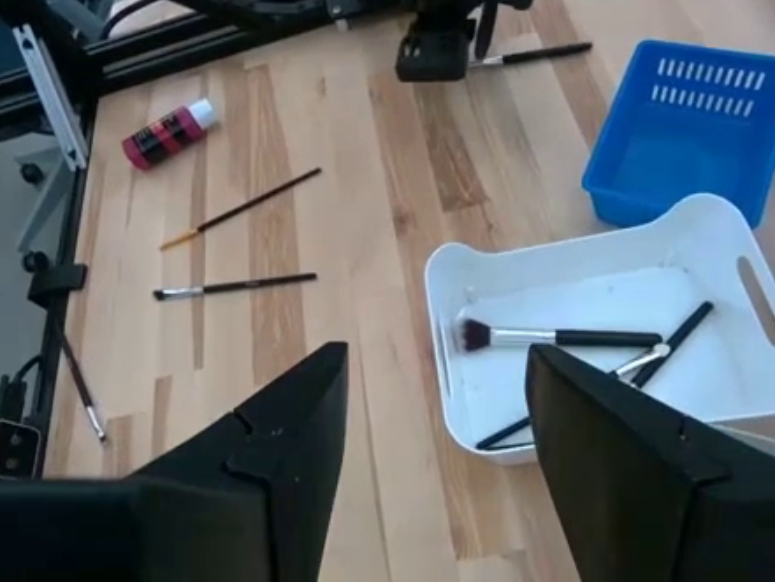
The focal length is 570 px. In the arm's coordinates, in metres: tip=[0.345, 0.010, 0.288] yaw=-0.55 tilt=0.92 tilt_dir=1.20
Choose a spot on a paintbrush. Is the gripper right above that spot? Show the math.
Paintbrush: pixel (480, 336)
Where the gripper would land: (509, 535)
Gap right in the image ≈ -0.006 m
Gap up in the image ≈ 0.130 m
Image right, in the arm's axes = (cos(yaw), sin(yaw)) = (cos(-0.55), sin(-0.55)) = (0.853, -0.523)
Image up, in the arm's axes = (-sin(yaw), cos(yaw)) = (0.523, 0.853)
Move = gap right · image right + gap up · image up = -0.006 · (0.853, -0.523) + 0.130 · (0.523, 0.853) = (0.063, 0.114) m
Target = tip + move = (0.345, 0.010) + (0.063, 0.114) = (0.408, 0.124) m
Length of the move = √(0.063² + 0.114²) = 0.130 m
Lined up (within 0.02 m)? 0.130 ≥ 0.02, so no
